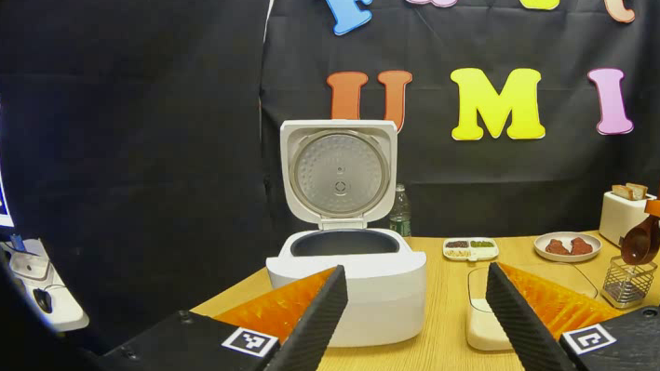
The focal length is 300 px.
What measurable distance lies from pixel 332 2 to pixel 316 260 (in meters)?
1.089

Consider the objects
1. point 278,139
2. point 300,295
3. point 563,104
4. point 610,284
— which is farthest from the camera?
point 278,139

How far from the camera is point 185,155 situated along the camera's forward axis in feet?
2.838

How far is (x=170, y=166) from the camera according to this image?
32.54 inches

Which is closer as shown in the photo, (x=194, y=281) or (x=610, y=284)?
(x=610, y=284)

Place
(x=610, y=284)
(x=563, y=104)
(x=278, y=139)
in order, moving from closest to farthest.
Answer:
(x=610, y=284)
(x=563, y=104)
(x=278, y=139)

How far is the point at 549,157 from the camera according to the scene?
31.20 inches

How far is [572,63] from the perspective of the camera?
2.231ft

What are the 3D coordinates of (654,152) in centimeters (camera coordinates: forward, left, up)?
(55.3, -109.1, 7.4)

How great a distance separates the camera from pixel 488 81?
32.69 inches

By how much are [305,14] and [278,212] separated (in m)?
0.891

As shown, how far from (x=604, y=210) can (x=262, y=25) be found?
1.406 meters

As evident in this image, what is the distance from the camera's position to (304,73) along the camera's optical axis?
1.052m

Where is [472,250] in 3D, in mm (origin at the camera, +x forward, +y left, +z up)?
(710, -361, -210)

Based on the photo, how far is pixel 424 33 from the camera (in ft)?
2.885

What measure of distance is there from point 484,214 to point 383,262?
70.2 centimetres

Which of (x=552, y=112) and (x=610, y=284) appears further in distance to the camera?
(x=552, y=112)

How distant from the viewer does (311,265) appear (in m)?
0.380

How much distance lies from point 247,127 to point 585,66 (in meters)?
1.256

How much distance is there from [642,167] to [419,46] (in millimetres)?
979

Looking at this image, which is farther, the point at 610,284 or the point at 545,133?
the point at 545,133

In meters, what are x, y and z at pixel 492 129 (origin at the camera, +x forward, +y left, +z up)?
(0.855, -0.532, 0.203)

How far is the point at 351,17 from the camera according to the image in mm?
965
